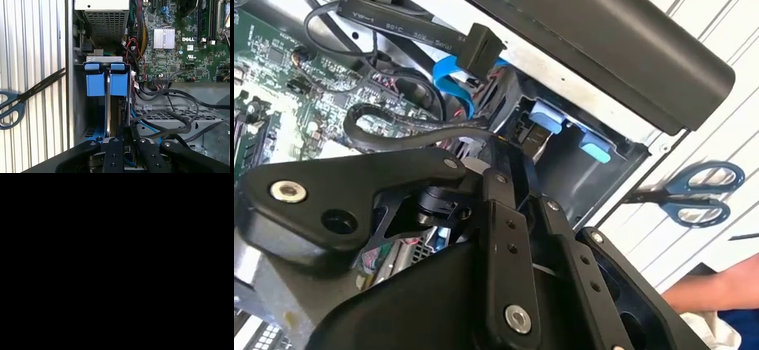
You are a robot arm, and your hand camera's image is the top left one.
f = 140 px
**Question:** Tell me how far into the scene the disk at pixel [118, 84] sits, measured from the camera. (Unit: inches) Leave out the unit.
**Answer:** 6.8

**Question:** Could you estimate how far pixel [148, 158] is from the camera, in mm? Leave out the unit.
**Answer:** 79

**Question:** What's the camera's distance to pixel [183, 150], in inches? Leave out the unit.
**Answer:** 3.5

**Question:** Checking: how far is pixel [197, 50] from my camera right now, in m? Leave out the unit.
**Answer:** 0.309

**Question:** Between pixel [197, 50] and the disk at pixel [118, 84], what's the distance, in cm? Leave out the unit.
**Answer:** 23.5

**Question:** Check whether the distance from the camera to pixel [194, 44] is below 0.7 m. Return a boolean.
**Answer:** true

